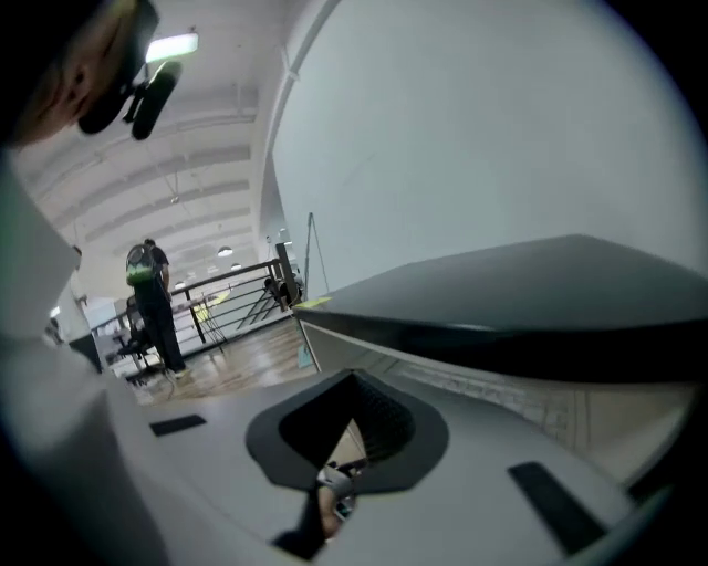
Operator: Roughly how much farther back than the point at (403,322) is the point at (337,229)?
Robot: around 74.0 cm
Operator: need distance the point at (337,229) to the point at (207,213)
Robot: around 529.2 cm
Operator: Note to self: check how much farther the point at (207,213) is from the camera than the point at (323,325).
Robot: around 340.9 cm
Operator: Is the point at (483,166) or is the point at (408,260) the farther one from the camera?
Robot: the point at (408,260)
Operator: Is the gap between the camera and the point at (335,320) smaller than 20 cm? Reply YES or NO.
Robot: YES
